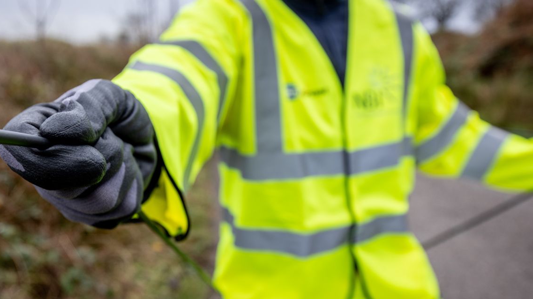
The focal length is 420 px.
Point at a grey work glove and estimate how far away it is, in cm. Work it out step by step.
Position in the image: (88, 153)
Edges: (17, 115), (147, 185)
Apparent size = sqrt((147 - 17)**2 + (185 - 115)**2) = 148 px
Real size ~ 11.5 cm
Distance from the camera = focal length * real size / apparent size = 420 * 11.5 / 148 = 32.6 cm
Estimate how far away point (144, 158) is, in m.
0.379
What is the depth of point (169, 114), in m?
0.398
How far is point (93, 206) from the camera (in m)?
0.330
